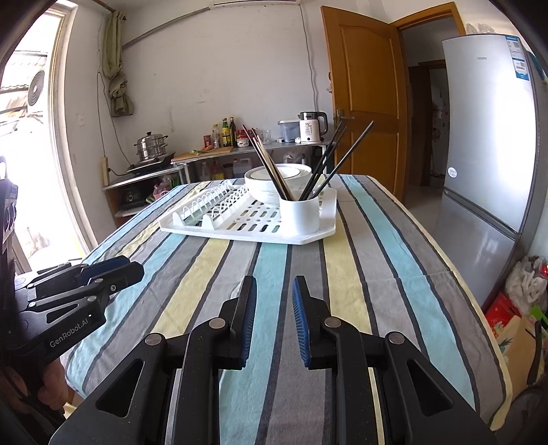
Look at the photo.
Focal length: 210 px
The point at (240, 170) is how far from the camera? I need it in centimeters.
About 172.2 cm.

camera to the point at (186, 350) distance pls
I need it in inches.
About 2.4 in.

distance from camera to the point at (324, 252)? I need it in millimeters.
About 324 mm.

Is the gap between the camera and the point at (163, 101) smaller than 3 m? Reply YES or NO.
YES.

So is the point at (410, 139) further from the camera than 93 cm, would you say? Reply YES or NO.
YES.

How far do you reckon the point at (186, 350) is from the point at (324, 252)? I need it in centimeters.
About 28.7 cm.

